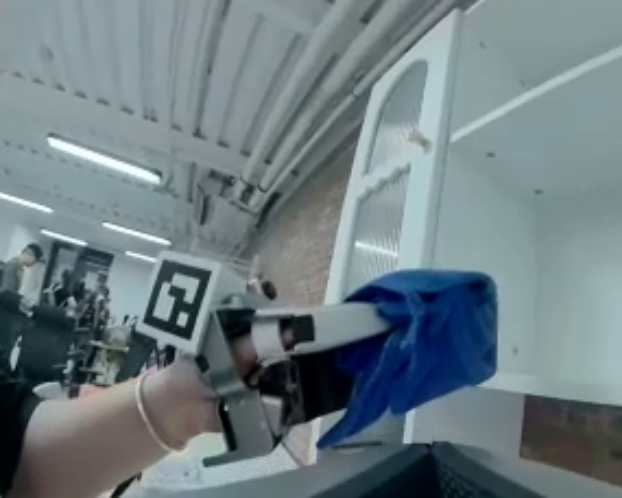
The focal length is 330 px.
**what's the real distance the cloth at (417,344) to the spot at (319,223)
[inches] Reply in plain English. Don't guess: give "n/a" if it isn't shown.**
Around 70.8 inches.

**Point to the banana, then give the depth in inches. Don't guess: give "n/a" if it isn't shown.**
n/a

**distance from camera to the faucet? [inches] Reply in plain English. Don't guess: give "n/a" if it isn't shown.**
n/a

**Where along the depth axis is the spot at (365,156), counting from the camera? [inches] Reply in plain English.**
Somewhere near 27.0 inches.

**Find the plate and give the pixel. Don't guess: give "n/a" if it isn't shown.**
n/a

